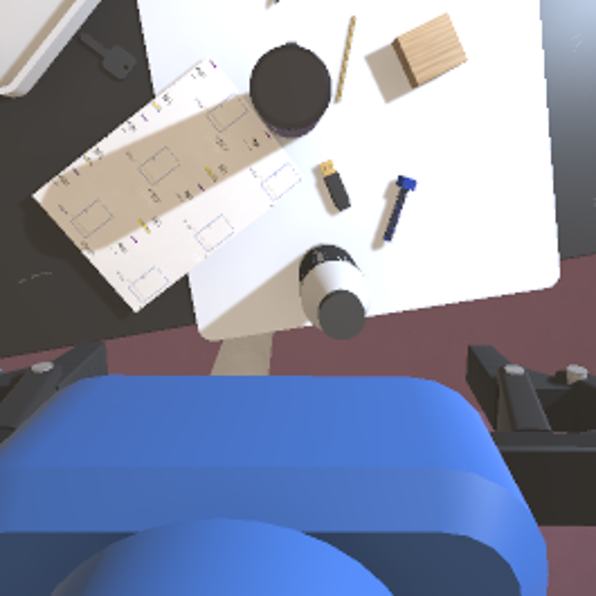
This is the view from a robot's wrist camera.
The distance separating the bottle at 333,280 from the fingertips is 222 mm.
Right now, the book at 172,185 is 354 mm from the gripper tips.
Measured at the fingertips, my distance to the driver bit at 345,59 is 376 mm.
The horizontal offset in the image from the tool tip to the plug at 336,185 is 17 mm to the right.
The in-plane displacement between the gripper axis and the block at 430,50 amounts to 96 mm to the right and 130 mm up.
When the can at 291,91 and the bolt at 401,199 are compared by distance to the fingertips, the closer is the can.
Relative to where the jaws point in the wrist view, the plug at 336,185 is 18 mm up.
Getting the fingertips onto the key at 113,57 requires moving 169 mm to the left, 125 mm up and 342 mm forward.
